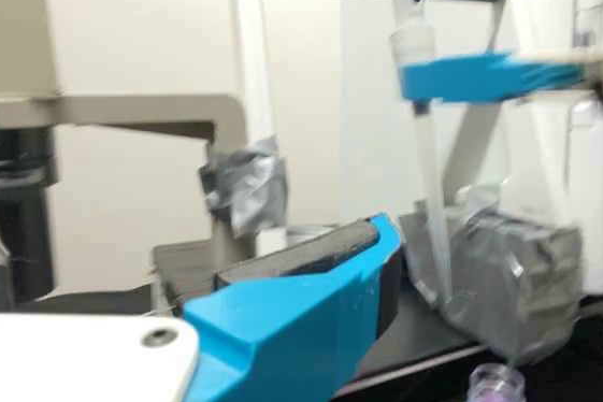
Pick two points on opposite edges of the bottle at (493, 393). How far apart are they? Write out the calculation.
Physical size ~ 3.8 cm
Opposite edges: (468, 393), (523, 393)
Apparent size = 523 - 468 = 55 px
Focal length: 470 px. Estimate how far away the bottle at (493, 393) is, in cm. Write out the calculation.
Distance from the camera = focal length * physical size / apparent size = 470 * 3.8 / 55 = 32.5 cm
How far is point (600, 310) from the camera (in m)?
0.557
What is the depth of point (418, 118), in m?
0.398
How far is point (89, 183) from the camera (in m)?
0.914
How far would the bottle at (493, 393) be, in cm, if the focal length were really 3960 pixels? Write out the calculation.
Distance from the camera = focal length * physical size / apparent size = 3960 * 3.8 / 55 = 273.6 cm
